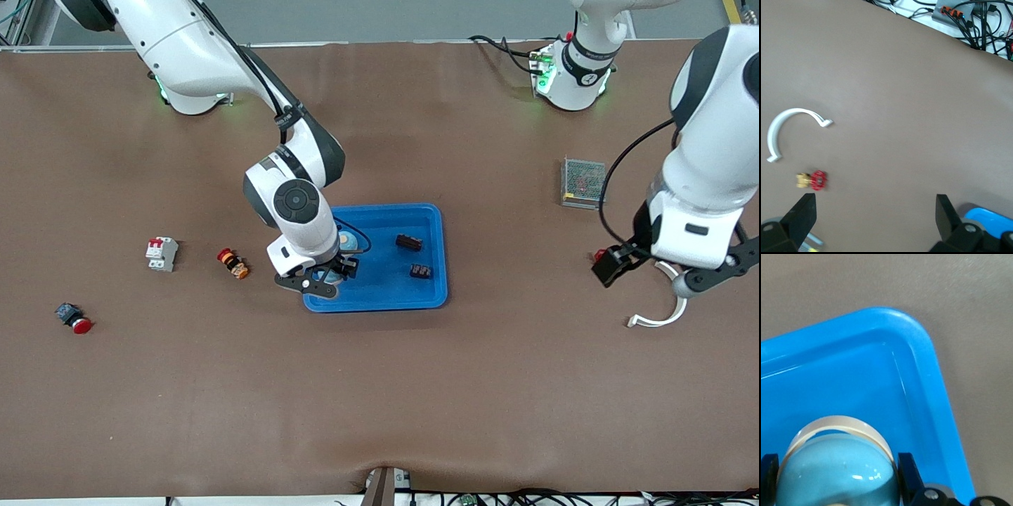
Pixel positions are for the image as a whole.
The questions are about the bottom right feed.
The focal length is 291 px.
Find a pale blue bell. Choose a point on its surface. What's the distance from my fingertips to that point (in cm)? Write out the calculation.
Where the fingertips would meet: at (837, 464), depth ≈ 16.4 cm
Pale blue bell: at (837, 482), depth ≈ 11.9 cm
Forward = object depth − fingertip depth = 11.9 − 16.4 = -4.5 cm
Right of the fingertips ≈ 0.3 cm
Down from the fingertips ≈ -0.9 cm
Distance = √(forward² + right² + down²) = √((-4.5)² + 0.3² + (-0.9)²) = 4.6 cm
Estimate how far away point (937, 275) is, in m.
0.210
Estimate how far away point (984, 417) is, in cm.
22.2
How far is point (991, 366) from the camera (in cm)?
21.7
